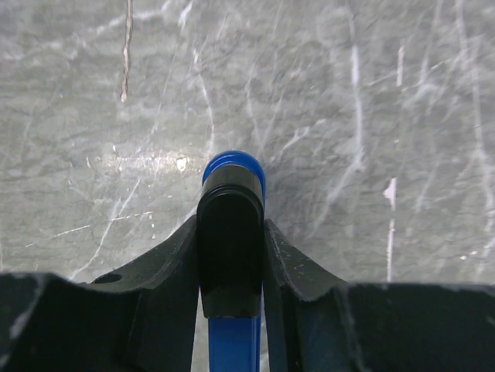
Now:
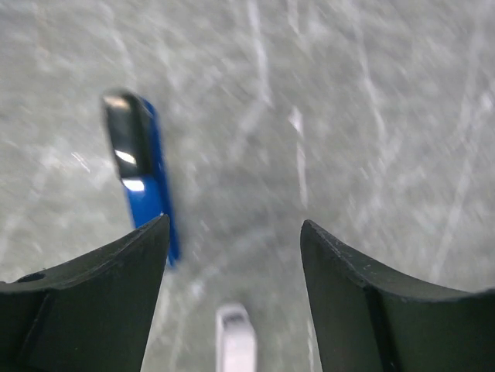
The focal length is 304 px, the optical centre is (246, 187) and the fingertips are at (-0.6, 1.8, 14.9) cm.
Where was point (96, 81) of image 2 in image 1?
[174, 133]
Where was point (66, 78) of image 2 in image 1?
[144, 128]
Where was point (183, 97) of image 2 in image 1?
[269, 158]
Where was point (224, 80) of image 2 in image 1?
[316, 142]
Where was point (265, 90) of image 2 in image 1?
[360, 155]
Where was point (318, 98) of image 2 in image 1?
[419, 166]
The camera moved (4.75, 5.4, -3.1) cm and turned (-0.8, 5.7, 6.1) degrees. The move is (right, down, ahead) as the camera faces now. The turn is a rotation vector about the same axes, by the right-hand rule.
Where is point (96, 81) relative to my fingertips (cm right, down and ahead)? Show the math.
In image 1: (174, 133)
Lens distortion: small
Corrected for the turn = (174, 133) rotated by (0.8, -5.7, -6.1) degrees = (135, 137)
Shift in y = 137 - 81 = 56 px
Pixels from centre = 137 - 187 = -50 px
Depth = (focal length * move down - pixels from centre * move ahead) / shift = (304 * 5.4 - (-50) * (-3.1)) / 56 = (1641.6 - 155) / 56 = 1486.6 / 56 = 26.5 cm
Right of the camera: about -13.2 cm
Down from the camera: about -9.3 cm
From the fingertips = (right, down, depth) - fingertips = (-13.2, -9.3, 26.5) - (-0.6, 1.8, 14.9) = (-12.6, -11.1, 11.6) cm
Would closing now pinch that exact spot? no
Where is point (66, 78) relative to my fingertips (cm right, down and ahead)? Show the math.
In image 1: (144, 128)
Lens distortion: small
Corrected for the turn = (144, 128) rotated by (0.8, -5.7, -6.1) degrees = (103, 134)
Shift in y = 134 - 78 = 56 px
Pixels from centre = 134 - 187 = -53 px
Depth = (focal length * move down - pixels from centre * move ahead) / shift = (304 * 5.4 - (-53) * (-3.1)) / 56 = (1641.6 - 164.3) / 56 = 1477.3 / 56 = 26.4 cm
Right of the camera: about -15.9 cm
Down from the camera: about -9.6 cm
From the fingertips = (right, down, depth) - fingertips = (-15.9, -9.6, 26.4) - (-0.6, 1.8, 14.9) = (-15.3, -11.4, 11.5) cm
Would closing now pinch that exact spot? no
